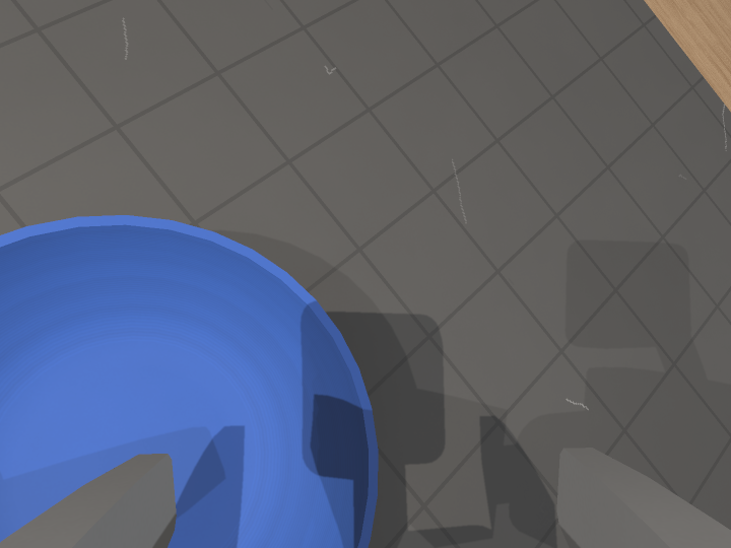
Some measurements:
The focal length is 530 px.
Relative to the spot at pixel [247, 260], the spot at pixel [268, 253] is further back by 4 cm.
Relative to the spot at pixel [3, 228], the spot at pixel [234, 178] is further back by 3 cm.
Relative to the spot at pixel [30, 189], the spot at pixel [309, 116] is further back by 4 cm.
